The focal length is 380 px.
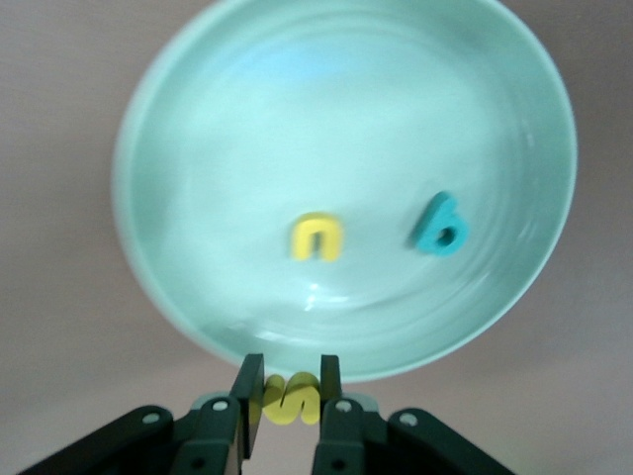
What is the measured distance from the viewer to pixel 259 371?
0.488 ft

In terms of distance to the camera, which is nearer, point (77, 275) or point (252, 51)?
point (252, 51)

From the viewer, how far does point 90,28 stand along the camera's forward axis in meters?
0.149

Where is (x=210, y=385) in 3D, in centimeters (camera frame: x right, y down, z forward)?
(-7.3, 9.8, 25.5)

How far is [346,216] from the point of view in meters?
0.194

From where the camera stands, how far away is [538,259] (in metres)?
0.188

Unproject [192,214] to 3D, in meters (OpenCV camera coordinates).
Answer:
(-0.061, -0.012, 0.184)

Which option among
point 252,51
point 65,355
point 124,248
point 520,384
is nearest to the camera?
point 252,51

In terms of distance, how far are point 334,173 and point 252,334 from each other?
0.102 m

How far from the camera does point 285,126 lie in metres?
0.169

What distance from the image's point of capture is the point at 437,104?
16.9 centimetres

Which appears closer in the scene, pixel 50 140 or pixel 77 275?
pixel 50 140

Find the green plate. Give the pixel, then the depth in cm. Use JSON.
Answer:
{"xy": [199, 148], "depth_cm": 16.9}

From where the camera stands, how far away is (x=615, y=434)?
0.312m

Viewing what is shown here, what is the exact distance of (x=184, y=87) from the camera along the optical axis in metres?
0.146

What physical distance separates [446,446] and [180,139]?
0.148m

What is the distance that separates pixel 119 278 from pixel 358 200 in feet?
0.449

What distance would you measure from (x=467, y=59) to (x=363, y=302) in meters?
0.133
